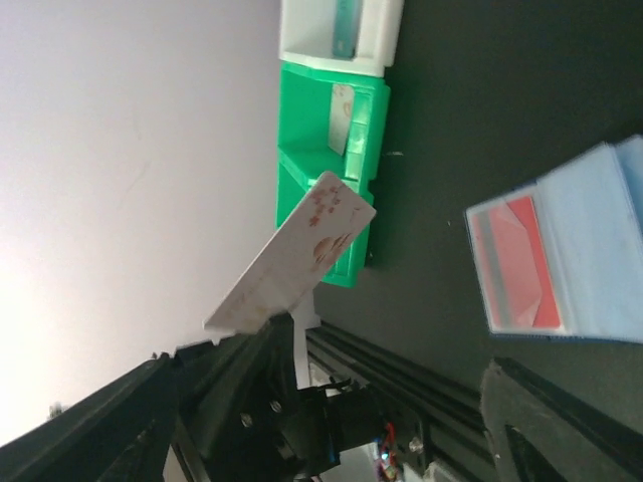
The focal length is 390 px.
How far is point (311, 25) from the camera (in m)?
0.487
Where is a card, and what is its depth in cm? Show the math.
Location: (332, 215)
Edge pixels: (239, 331), (352, 190)
Apparent size = sqrt((352 - 239)^2 + (331 - 190)^2) = 181 px
True size ≈ 8.5 cm
Depth = focal length * true size / apparent size = 390 * 8.5 / 181 = 18.3 cm
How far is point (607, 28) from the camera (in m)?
0.205
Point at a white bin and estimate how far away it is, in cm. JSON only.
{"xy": [306, 19], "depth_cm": 48.1}
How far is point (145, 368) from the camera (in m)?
0.085
